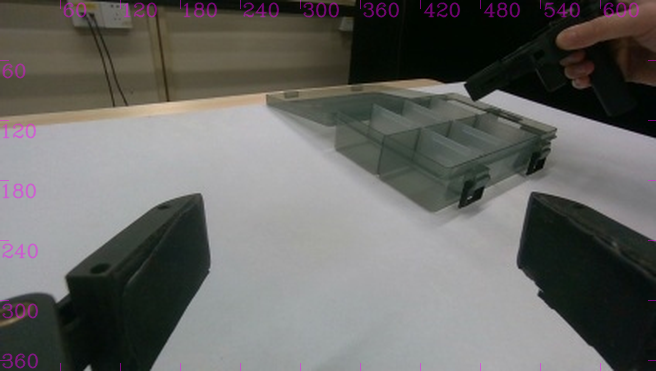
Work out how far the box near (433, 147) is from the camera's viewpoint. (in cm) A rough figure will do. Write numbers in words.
Thirty centimetres.

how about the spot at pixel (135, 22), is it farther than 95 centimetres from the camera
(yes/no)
Yes.

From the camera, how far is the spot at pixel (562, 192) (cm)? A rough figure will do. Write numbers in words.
Thirty-two centimetres.

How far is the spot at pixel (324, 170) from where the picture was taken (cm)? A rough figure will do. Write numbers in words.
Thirty centimetres.

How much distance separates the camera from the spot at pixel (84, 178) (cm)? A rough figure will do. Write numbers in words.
Twenty-five centimetres.

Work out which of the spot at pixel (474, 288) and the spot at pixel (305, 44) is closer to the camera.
The spot at pixel (474, 288).

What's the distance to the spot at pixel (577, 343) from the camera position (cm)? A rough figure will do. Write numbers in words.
Seventeen centimetres.

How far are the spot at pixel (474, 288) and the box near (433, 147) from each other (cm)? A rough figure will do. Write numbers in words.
Fourteen centimetres.

